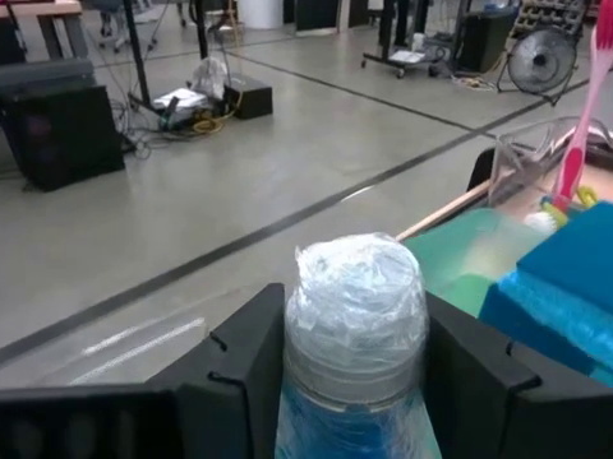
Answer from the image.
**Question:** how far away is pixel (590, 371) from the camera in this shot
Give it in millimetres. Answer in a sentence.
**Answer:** Looking through the camera, pixel (590, 371) is about 181 mm away.

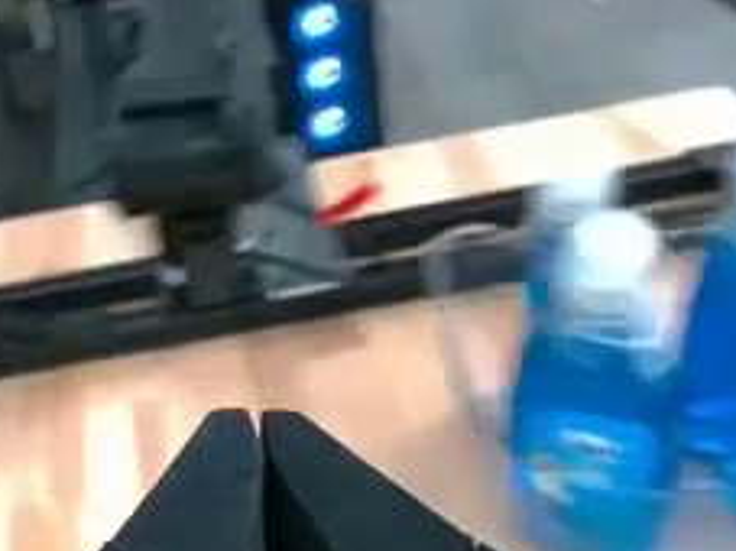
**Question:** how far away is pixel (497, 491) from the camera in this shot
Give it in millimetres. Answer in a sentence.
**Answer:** Looking through the camera, pixel (497, 491) is about 537 mm away.

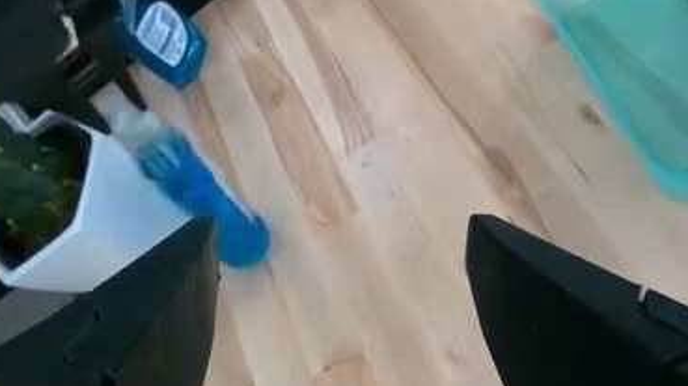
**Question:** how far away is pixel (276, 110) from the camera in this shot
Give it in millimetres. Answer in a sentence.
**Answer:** Looking through the camera, pixel (276, 110) is about 550 mm away.

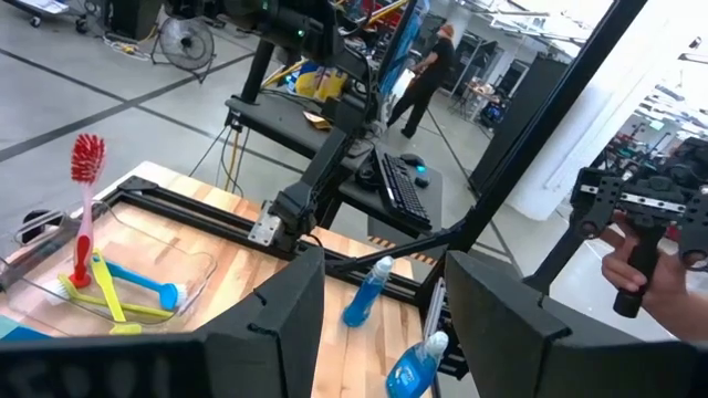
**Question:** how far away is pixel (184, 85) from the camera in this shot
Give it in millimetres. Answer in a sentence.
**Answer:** Looking through the camera, pixel (184, 85) is about 3539 mm away.

